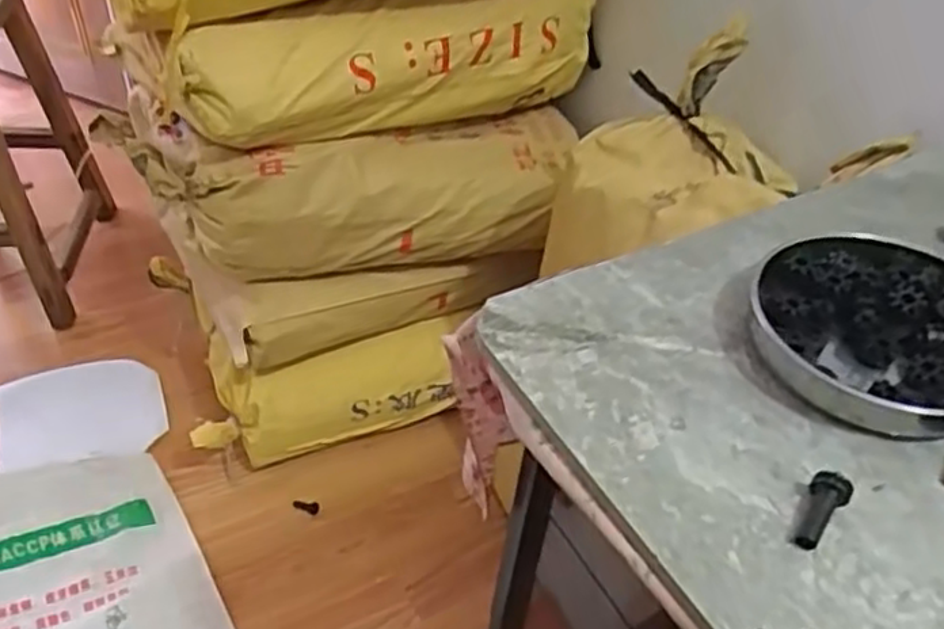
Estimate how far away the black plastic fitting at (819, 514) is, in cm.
39.7
